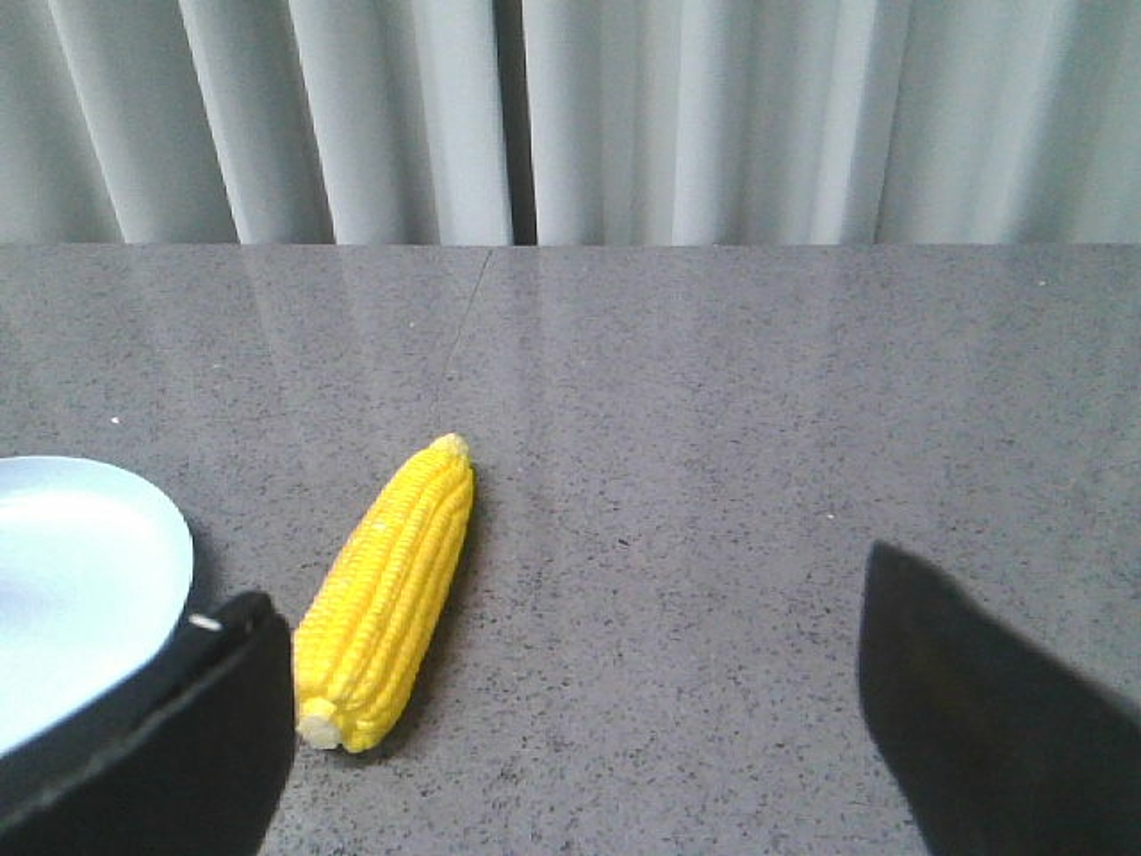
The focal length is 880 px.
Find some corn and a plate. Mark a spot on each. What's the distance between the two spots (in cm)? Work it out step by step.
Corn: at (362, 637), depth ≈ 33.3 cm
Plate: at (97, 551), depth ≈ 43.8 cm
Gap across the image ≈ 15.6 cm
Depth gap = 43.8 − 33.3 = 10.5 cm
Total distance = √(gap across the image² + depth gap²) = √(15.6² + 10.5²) = 18.8 cm
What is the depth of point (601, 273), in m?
0.698
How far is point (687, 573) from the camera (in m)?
0.419
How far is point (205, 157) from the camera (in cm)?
76.2
